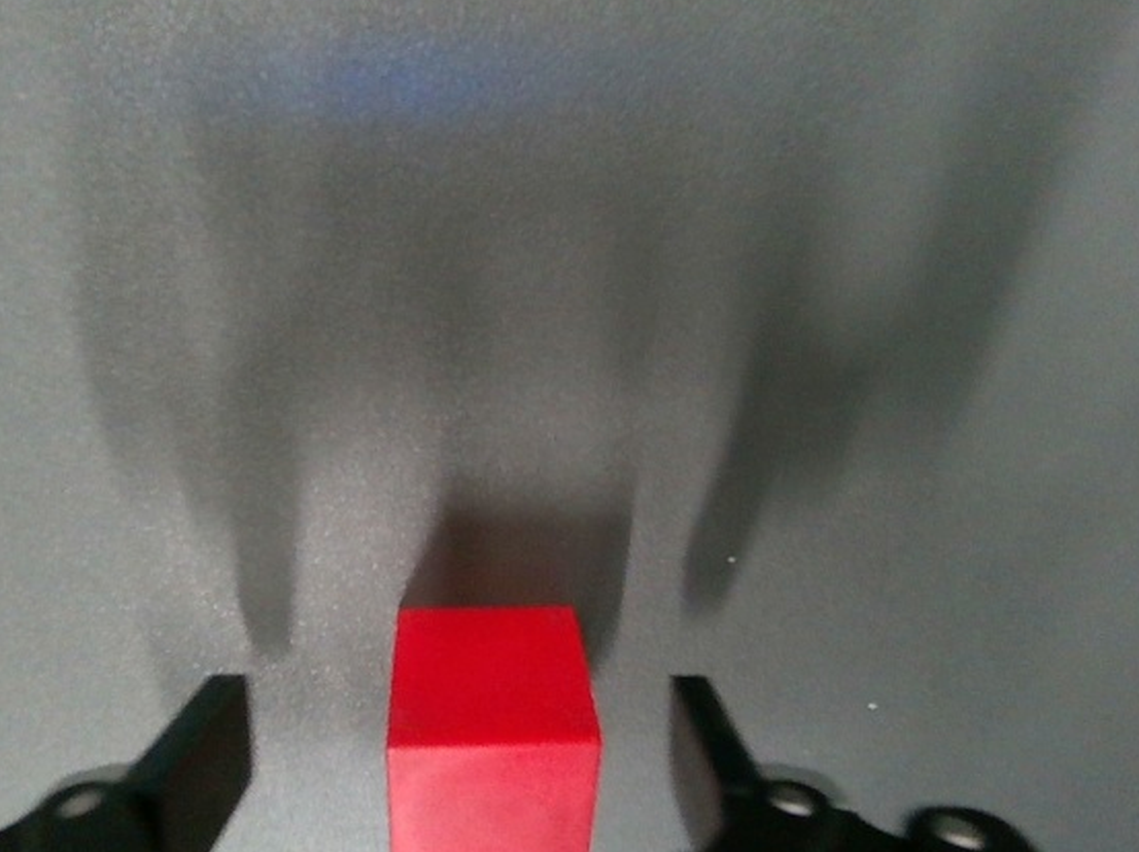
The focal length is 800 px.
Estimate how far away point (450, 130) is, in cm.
11.7
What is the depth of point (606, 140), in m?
0.119
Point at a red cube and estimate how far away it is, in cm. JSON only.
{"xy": [493, 748], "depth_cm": 12.7}
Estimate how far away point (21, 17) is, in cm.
10.7
